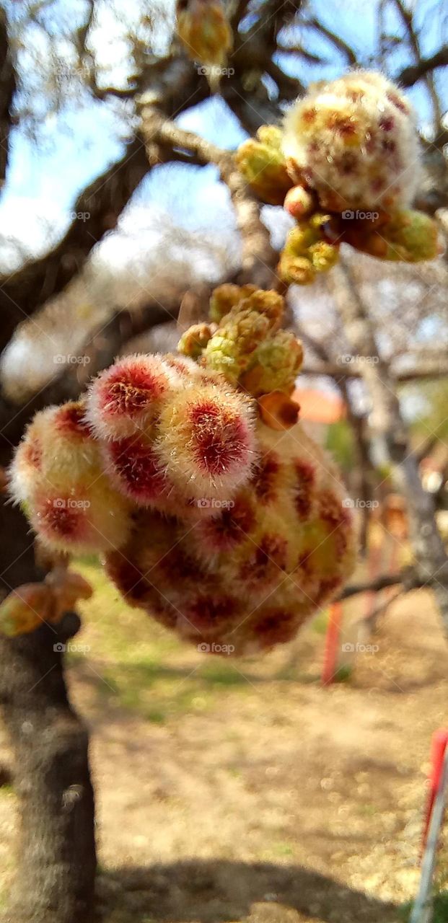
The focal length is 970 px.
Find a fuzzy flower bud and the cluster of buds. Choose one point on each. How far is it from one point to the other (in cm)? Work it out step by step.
Fuzzy flower bud: at (246, 554), depth ≈ 12.5 cm
Cluster of buds: at (191, 487), depth ≈ 11.2 cm
Difference across the image ≈ 1.1 cm
Depth difference = 12.5 − 11.2 = 1.3 cm
Total distance = √(difference across the image² + depth difference²) = √(1.1² + 1.3²) = 1.7 cm
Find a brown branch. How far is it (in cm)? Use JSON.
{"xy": [238, 193], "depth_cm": 14.2}
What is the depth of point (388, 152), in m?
0.119
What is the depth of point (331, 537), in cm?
13.7
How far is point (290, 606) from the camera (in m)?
0.136
